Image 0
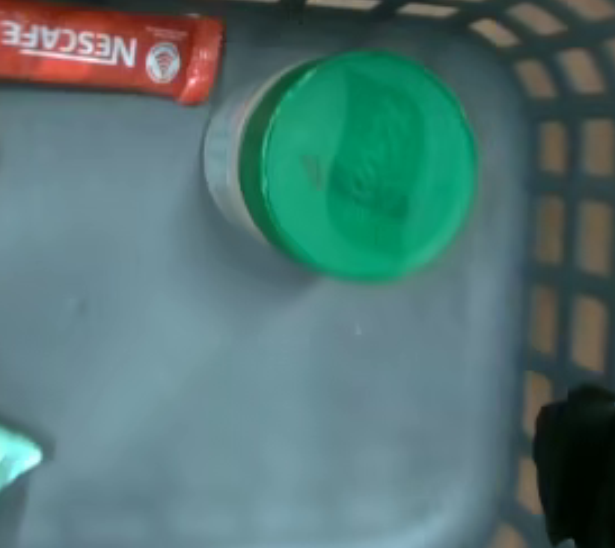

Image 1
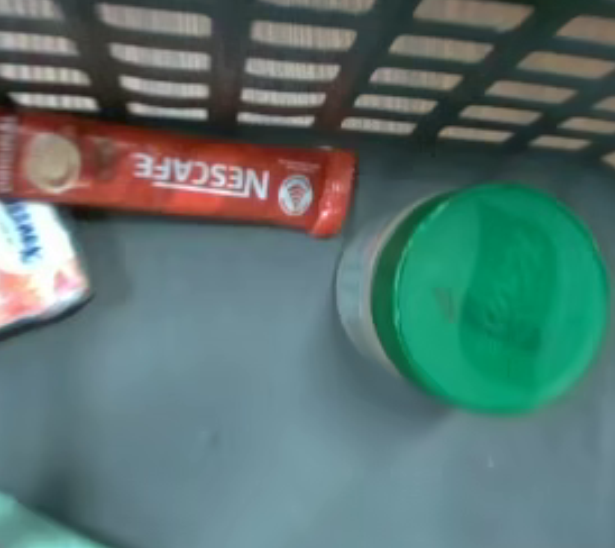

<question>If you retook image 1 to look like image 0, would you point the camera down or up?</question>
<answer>Down</answer>
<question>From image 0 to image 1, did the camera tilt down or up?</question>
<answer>Up</answer>
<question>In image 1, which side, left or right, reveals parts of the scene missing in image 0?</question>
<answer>Left</answer>
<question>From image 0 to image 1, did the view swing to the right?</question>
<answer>No</answer>
